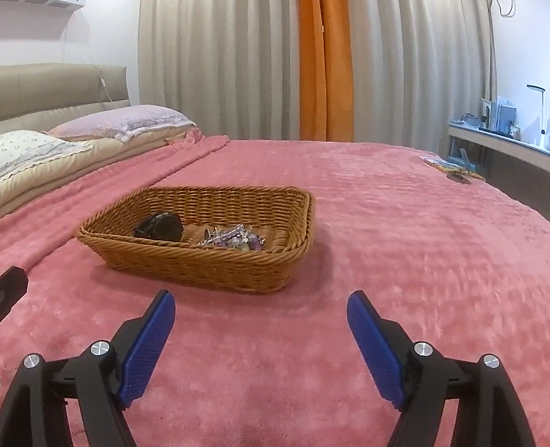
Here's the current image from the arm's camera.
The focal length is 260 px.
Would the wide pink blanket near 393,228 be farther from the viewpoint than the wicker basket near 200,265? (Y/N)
Y.
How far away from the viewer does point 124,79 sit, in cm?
141
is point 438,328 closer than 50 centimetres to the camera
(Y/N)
Y.
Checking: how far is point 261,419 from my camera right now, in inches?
5
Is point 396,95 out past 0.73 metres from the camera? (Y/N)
Y.
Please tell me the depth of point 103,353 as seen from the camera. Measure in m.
0.06
